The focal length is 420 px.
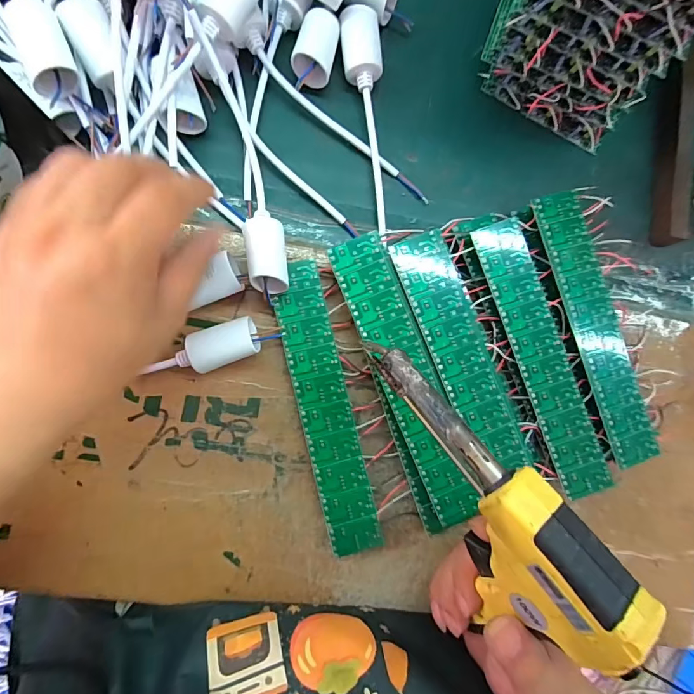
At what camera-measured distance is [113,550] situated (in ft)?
0.905

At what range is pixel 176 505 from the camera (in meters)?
0.283

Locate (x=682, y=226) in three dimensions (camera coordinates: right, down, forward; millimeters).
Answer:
(269, -97, 335)

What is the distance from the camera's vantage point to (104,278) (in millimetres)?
172

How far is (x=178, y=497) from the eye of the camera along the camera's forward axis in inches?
11.20

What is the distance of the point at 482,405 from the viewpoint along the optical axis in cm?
28.6

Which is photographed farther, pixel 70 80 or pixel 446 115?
pixel 446 115

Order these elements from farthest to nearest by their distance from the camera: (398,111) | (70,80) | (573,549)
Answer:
(398,111) > (70,80) > (573,549)

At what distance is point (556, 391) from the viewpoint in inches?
11.77

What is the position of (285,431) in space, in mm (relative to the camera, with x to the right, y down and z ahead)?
(-44, 60, 298)

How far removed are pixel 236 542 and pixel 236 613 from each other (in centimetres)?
4.2

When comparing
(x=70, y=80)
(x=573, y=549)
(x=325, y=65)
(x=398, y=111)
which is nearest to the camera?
(x=573, y=549)

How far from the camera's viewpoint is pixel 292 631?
25.6cm

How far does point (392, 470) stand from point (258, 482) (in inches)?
3.81

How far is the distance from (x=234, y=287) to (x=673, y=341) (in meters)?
0.360

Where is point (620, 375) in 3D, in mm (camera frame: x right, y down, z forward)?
(200, 21, 305)

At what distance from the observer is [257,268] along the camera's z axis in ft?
0.859

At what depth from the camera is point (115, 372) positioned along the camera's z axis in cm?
19.6

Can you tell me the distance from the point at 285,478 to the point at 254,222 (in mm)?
176

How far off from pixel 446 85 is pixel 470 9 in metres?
0.076

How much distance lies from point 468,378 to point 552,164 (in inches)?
8.18

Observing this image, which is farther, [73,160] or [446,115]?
[446,115]

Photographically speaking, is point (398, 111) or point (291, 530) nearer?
point (291, 530)
